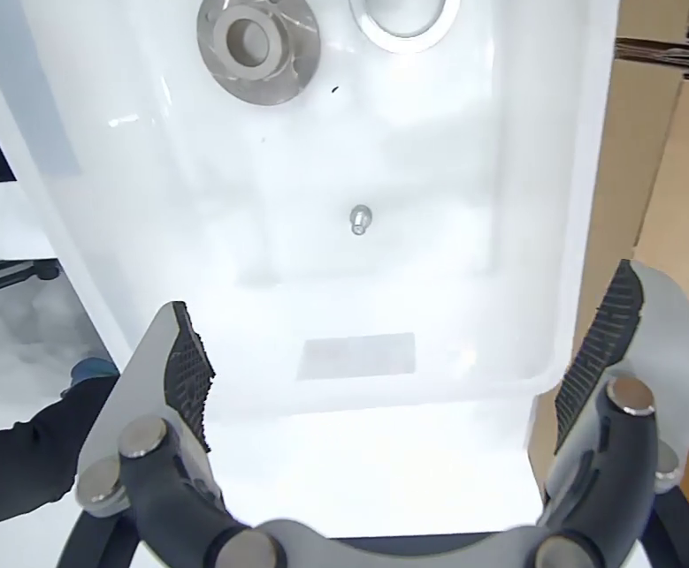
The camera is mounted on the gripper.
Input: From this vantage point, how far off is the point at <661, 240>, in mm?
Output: Estimated at 236 mm.
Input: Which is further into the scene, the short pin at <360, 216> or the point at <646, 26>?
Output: The short pin at <360, 216> is further away.
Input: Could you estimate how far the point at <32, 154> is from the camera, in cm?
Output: The point at <32, 154> sits about 15.5 cm away.
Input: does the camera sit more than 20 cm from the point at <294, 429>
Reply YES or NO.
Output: YES.
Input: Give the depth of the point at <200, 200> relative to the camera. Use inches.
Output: 10.1 in or so.
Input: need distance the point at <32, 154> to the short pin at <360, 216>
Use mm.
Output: They're about 143 mm apart.
